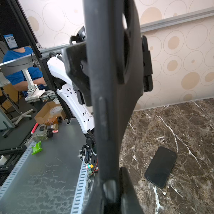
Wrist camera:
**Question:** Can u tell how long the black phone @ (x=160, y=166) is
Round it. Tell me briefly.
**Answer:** The estimate for the length of the black phone @ (x=160, y=166) is 6 inches.

